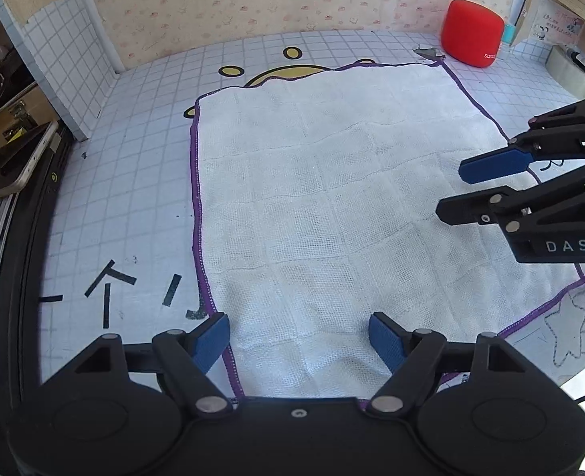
I'd like the distance from the camera to the desk at pixel column 141, row 153. A rough figure will do.
233 mm

I'd like the distance from the camera to point column 293, row 90. A rough figure will do.
252 mm

I'd like the distance from the camera to point column 136, row 367. A rough figure will do.
83 mm

